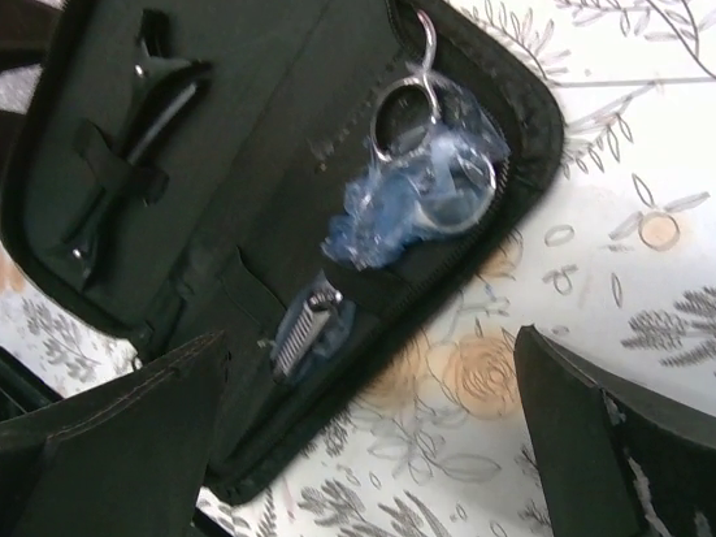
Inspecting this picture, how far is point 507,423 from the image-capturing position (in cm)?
15.4

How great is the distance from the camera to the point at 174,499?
0.111 metres

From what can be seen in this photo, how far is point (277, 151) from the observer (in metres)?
0.204

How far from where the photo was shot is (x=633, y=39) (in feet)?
0.437

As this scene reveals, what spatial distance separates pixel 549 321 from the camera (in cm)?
14.6

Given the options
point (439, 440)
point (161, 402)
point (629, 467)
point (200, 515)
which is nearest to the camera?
point (629, 467)

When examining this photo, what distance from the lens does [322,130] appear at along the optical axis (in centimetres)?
19.1

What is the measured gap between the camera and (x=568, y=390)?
0.356 ft

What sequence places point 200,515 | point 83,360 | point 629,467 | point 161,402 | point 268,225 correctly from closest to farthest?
point 629,467 → point 161,402 → point 268,225 → point 200,515 → point 83,360

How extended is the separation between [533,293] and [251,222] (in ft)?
0.389

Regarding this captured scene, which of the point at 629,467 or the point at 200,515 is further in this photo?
the point at 200,515

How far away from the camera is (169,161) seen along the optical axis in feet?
0.742

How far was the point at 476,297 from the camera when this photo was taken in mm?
160

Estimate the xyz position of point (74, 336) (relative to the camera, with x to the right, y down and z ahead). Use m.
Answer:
(-0.177, 0.042, 0.323)

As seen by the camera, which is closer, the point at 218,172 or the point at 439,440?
the point at 439,440

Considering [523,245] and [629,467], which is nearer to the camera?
[629,467]

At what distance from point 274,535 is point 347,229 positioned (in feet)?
0.454

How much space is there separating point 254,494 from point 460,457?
0.099m

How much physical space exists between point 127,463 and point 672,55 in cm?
15.5

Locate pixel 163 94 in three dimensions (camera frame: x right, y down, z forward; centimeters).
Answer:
(-7.6, -6.8, 20.3)

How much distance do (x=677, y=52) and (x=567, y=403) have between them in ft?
0.307

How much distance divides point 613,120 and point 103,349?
0.941 feet

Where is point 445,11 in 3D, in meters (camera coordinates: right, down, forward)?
(0.027, -0.081, 0.160)
